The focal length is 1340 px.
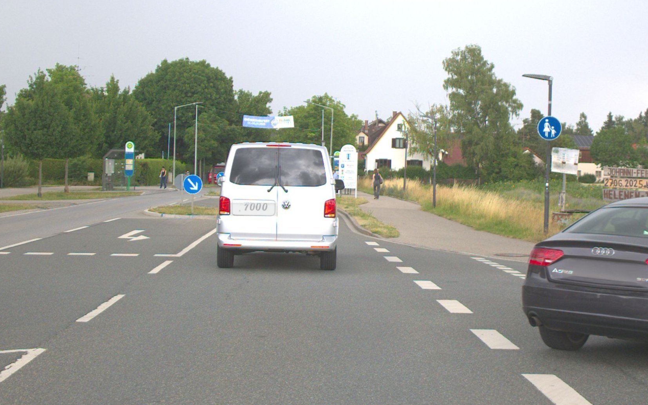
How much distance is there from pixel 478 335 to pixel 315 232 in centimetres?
745

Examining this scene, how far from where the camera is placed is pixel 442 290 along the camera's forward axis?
17.3m

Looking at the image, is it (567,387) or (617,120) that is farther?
(617,120)

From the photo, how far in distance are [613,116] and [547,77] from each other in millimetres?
1875

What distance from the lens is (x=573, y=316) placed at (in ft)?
33.9

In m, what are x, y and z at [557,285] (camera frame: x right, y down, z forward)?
(1.83, 0.65, 10.52)

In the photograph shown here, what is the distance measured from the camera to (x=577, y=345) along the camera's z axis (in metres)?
11.4

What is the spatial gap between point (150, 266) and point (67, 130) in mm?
48749

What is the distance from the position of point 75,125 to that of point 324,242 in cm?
5059

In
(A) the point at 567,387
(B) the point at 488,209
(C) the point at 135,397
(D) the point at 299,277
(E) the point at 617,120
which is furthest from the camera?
(B) the point at 488,209

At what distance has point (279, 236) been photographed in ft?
65.2

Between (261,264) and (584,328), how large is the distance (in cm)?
1135

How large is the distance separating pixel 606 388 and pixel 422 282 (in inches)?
352

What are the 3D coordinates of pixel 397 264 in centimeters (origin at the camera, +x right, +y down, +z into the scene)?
(123, 103, 2233)

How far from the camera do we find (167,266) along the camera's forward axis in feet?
67.2

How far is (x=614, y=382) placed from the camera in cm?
1014

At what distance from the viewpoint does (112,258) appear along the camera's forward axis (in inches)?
869

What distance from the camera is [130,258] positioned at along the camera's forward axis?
875 inches

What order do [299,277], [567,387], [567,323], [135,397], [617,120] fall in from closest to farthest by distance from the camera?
1. [135,397]
2. [567,387]
3. [567,323]
4. [299,277]
5. [617,120]

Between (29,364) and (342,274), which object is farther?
(342,274)

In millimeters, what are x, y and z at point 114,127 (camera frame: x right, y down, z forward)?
(-12078, -4309, 77081)

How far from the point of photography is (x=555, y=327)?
10.4 meters
